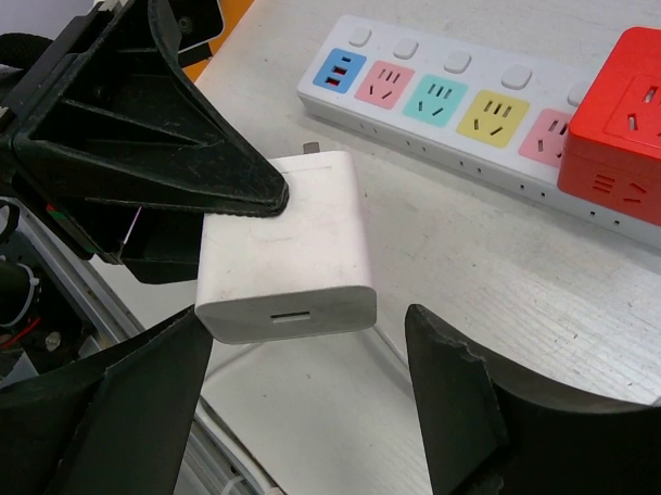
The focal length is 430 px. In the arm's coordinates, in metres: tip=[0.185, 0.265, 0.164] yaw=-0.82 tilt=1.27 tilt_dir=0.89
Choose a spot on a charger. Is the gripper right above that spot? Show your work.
Charger: at (288, 276)
Going straight down, the gripper lands at: (308, 314)
Gap right in the image ≈ 0.008 m, ignoring height (the point only appears left of the landing spot because of the viewpoint)
Gap up in the image ≈ 0.005 m
Image right, in the arm's axes = (cos(yaw), sin(yaw)) = (cos(-0.82), sin(-0.82)) = (0.682, -0.731)
Image up, in the arm's axes = (-sin(yaw), cos(yaw)) = (0.731, 0.682)
Move = gap right × image right + gap up × image up = 0.008 × (0.682, -0.731) + 0.005 × (0.731, 0.682) = (0.009, -0.002) m
New position = tip + move = (0.185, 0.265) + (0.009, -0.002) = (0.194, 0.263) m
Distance to move = √(0.009² + (-0.002)²) = 0.009 m
Lined up (within 0.02 m)? 0.009 < 0.02, so yes
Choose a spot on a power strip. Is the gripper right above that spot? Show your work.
Power strip: at (485, 113)
Going straight down, the gripper lands at: (308, 314)
Gap right in the image ≈ 0.068 m
Gap up in the image ≈ 0.150 m
Image right, in the arm's axes = (cos(yaw), sin(yaw)) = (cos(-0.82), sin(-0.82)) = (0.682, -0.731)
Image up, in the arm's axes = (-sin(yaw), cos(yaw)) = (0.731, 0.682)
Move = gap right × image right + gap up × image up = 0.068 × (0.682, -0.731) + 0.150 × (0.731, 0.682) = (0.156, 0.053) m
New position = tip + move = (0.185, 0.265) + (0.156, 0.053) = (0.341, 0.318) m
Distance to move = √(0.156² + 0.053²) = 0.165 m
Lined up (within 0.02 m)? 0.165 ≥ 0.02, so no
